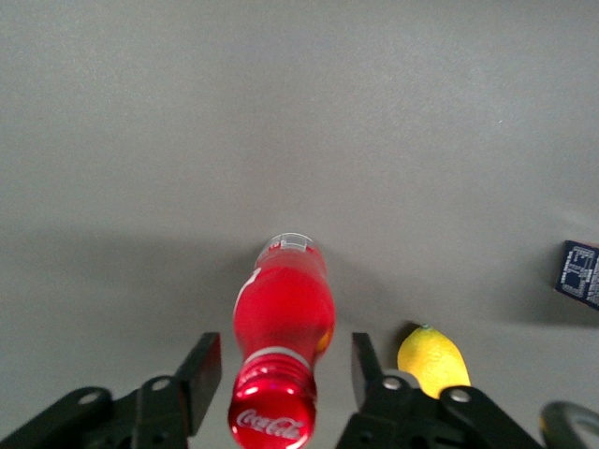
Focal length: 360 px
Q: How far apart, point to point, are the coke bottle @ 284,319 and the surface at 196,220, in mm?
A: 158
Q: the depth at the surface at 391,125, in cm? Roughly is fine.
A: 27
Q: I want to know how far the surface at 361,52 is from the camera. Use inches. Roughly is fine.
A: 10
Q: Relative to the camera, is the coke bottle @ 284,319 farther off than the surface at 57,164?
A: no
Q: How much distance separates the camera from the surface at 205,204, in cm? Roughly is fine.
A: 28
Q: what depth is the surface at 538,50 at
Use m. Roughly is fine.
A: 0.27
